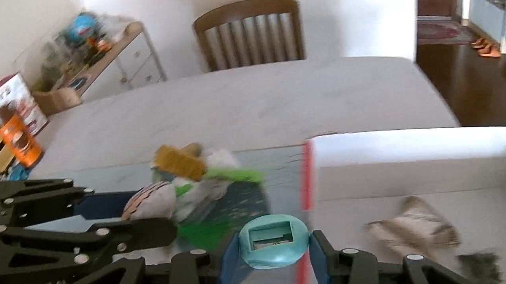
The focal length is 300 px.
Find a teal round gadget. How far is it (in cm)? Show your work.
Pixel: (273, 240)
Edge pixels: (274, 214), (274, 267)
Size in the image = 267 - 214 = 53 px
Actual size ≈ 2.6 cm
Distance from the camera = focal length * actual size / size in the image = 300 * 2.6 / 53 = 14.7 cm
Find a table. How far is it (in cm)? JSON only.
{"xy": [237, 93], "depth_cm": 61.6}
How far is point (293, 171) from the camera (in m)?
0.435
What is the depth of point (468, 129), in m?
0.277
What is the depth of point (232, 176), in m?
0.411
